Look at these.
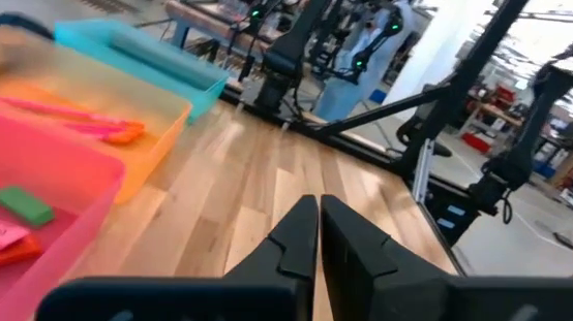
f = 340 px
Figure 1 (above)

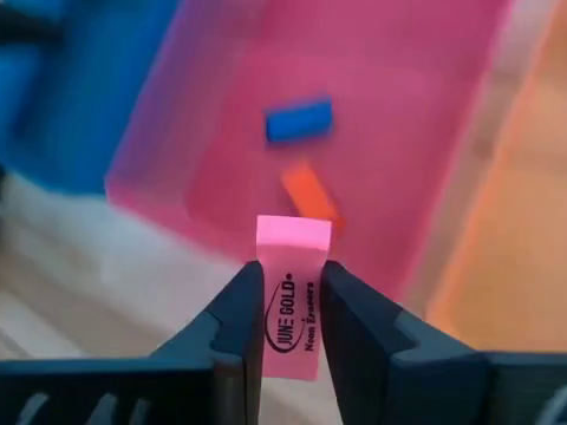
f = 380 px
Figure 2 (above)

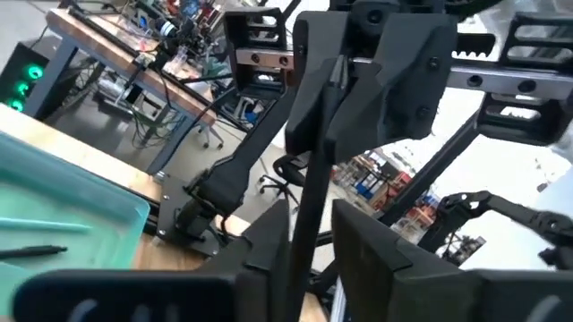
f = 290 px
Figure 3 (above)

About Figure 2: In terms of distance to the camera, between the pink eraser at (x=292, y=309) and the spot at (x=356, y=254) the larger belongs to the spot at (x=356, y=254).
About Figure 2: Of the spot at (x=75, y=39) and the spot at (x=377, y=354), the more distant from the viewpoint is the spot at (x=75, y=39).
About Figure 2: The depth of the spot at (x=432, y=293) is 22.2 cm.
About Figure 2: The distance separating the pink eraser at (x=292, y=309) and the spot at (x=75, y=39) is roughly 41.7 cm.
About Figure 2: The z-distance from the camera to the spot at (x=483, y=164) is 22.6 cm.
